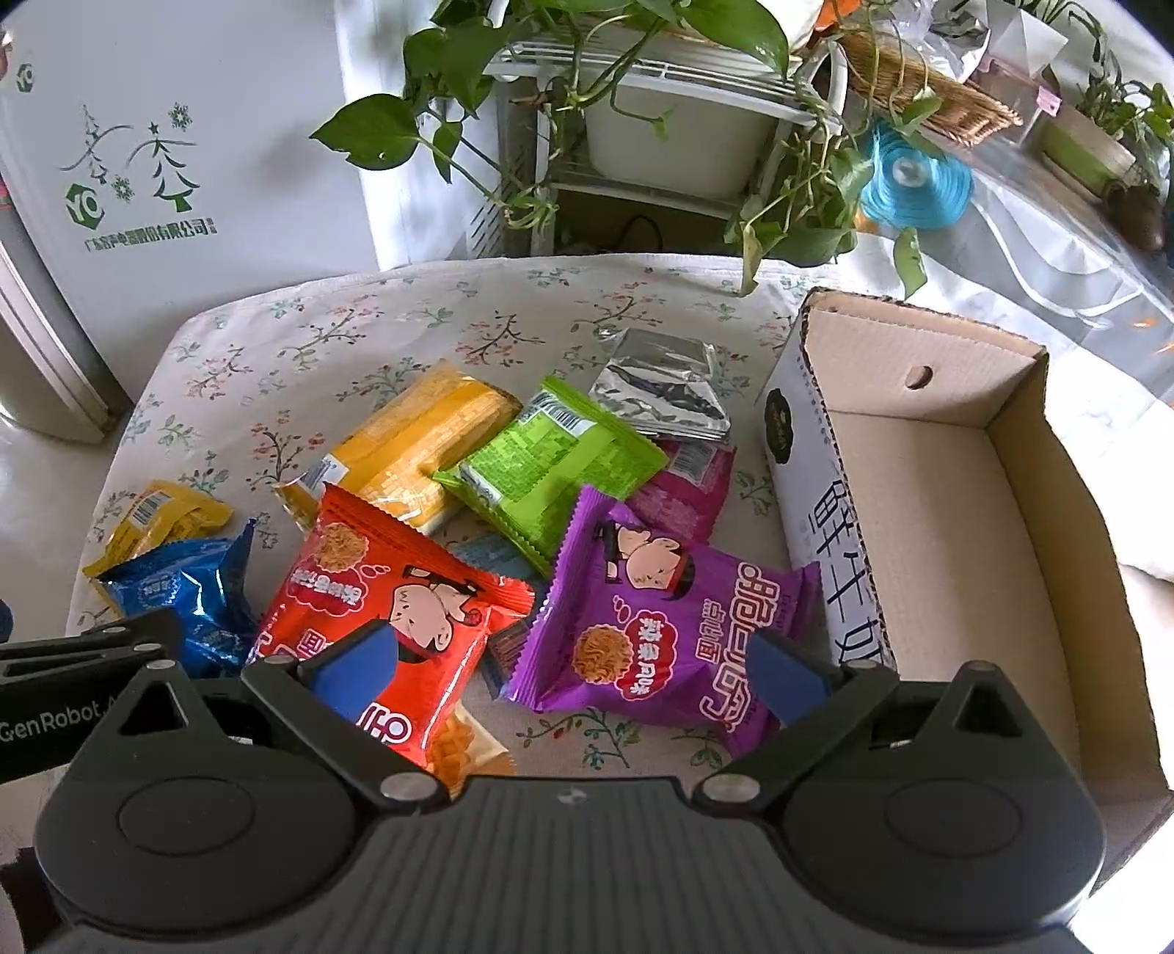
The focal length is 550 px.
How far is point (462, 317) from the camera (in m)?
0.34
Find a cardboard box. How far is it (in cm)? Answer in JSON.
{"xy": [955, 534], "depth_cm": 24.8}
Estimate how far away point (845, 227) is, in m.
0.32
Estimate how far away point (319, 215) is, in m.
0.31
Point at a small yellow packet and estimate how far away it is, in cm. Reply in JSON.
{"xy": [446, 415], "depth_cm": 23.5}
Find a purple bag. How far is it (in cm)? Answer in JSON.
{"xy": [642, 630], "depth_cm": 18.6}
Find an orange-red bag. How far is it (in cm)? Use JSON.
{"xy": [360, 568], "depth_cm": 18.1}
